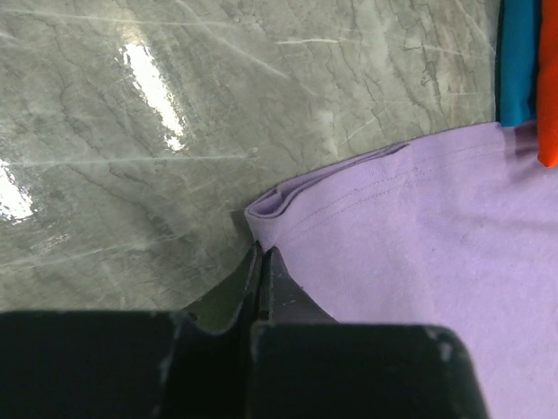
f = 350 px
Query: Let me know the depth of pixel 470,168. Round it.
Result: Somewhere near 8 in.
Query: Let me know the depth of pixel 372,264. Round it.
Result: Somewhere near 8 in.
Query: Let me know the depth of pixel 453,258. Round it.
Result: Somewhere near 9 in.
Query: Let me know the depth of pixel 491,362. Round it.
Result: Somewhere near 10 in.
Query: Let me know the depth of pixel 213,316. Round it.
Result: Somewhere near 3 in.
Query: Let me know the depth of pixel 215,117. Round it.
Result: Somewhere near 6 in.
